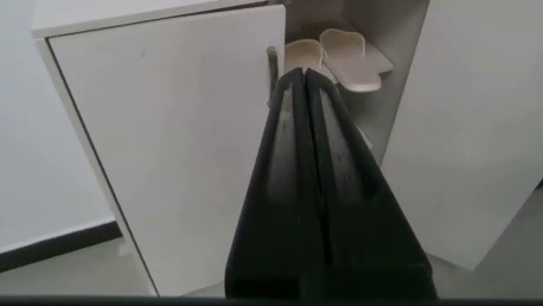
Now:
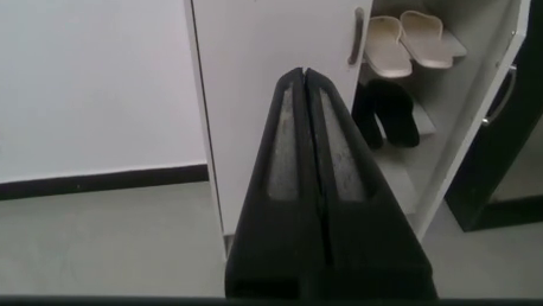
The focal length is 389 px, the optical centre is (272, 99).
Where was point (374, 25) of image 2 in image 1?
[292, 51]
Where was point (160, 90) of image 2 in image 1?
[65, 146]
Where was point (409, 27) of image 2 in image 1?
[331, 47]
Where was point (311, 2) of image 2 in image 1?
[211, 47]
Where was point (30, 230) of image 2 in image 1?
out of view
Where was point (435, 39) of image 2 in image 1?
[359, 56]
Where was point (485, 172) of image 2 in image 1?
hidden
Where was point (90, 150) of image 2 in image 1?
out of view
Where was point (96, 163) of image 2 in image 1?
[1, 237]
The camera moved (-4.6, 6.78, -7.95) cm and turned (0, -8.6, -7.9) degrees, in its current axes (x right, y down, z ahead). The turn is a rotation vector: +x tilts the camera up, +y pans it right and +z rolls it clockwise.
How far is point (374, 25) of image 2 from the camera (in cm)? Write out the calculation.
Match in image 1: (292, 51)
Lens distortion: small
Corrected for the turn = (292, 51) rotated by (0, 8.6, 7.9) degrees = (358, 57)
Disparity in y = 57 − 25 = 32 px
Pixels from centre = 57 − 99 = -42 px
Depth = (focal length × move down − pixels from centre × move ahead) ÷ disparity = (389 × 6.78 − (-42) × (-7.95)) ÷ 32 = (2637.42 − 333.9) ÷ 32 = 2303.52 ÷ 32 = 72.0 cm
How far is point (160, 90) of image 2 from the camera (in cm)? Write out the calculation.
Match in image 1: (65, 146)
Lens distortion: small
Corrected for the turn = (65, 146) rotated by (0, 8.6, 7.9) degrees = (131, 120)
Disparity in y = 120 − 90 = 30 px
Pixels from centre = 120 − 99 = 21 px
Depth = (focal length × move down − pixels from centre × move ahead) ÷ disparity = (389 × 6.78 − 21 × (-7.95)) ÷ 30 = (2637.42 − (-166.95)) ÷ 30 = 2804.37 ÷ 30 = 93.5 cm
